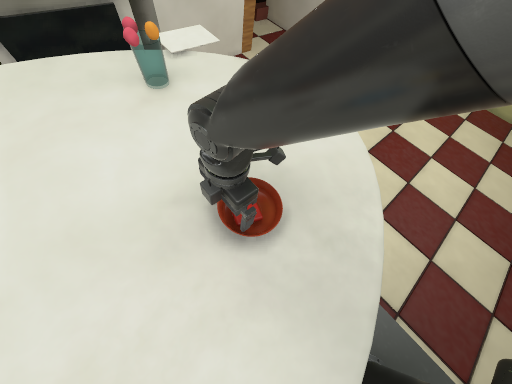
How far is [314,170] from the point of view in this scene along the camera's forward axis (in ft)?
1.839

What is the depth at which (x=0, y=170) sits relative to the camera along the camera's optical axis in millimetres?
449

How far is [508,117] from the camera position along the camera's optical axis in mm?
2137

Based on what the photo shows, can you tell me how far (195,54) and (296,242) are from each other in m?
0.799

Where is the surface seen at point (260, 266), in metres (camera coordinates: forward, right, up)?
(0.415, 0.009, -0.155)

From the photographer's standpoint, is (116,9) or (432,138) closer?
(116,9)

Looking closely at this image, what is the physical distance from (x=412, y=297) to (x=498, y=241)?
86.6 centimetres

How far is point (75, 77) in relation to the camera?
630 millimetres

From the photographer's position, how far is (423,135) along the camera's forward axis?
6.059ft

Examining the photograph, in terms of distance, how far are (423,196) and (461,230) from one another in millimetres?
308

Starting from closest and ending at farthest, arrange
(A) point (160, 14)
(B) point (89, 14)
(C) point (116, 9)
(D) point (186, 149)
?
(D) point (186, 149) < (B) point (89, 14) < (C) point (116, 9) < (A) point (160, 14)

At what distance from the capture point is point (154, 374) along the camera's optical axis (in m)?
0.314

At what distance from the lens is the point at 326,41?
9.2cm

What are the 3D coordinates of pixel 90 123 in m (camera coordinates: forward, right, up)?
(0.547, -0.454, 0.188)

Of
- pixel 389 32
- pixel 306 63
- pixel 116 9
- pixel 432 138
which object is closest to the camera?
pixel 389 32

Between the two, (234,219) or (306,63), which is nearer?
(306,63)

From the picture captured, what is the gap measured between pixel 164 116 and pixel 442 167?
2120 mm

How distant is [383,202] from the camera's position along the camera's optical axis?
4.630ft

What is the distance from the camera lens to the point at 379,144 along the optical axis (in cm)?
171.1

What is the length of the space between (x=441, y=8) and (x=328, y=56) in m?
0.039

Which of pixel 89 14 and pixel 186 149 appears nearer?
pixel 186 149

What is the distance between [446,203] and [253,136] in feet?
6.345

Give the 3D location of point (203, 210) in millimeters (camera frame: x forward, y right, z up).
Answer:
(461, -121, -43)
